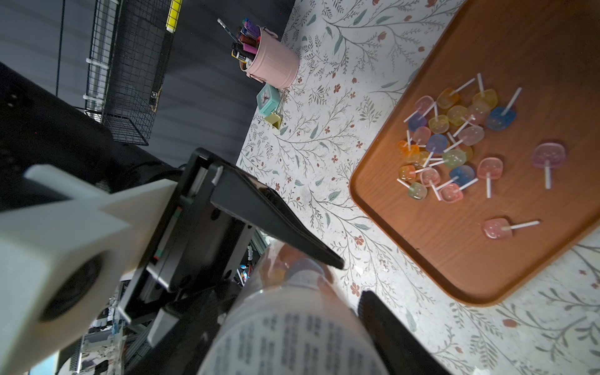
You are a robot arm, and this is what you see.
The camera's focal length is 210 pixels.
how much to nudge the hand left or right for the brown tray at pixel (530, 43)

Right 24.9 cm.

Say the depth of the brown tray.

Roughly 22.0 cm.

Is it an upward or downward move in the gripper's image to point at the brown tray?

Up.

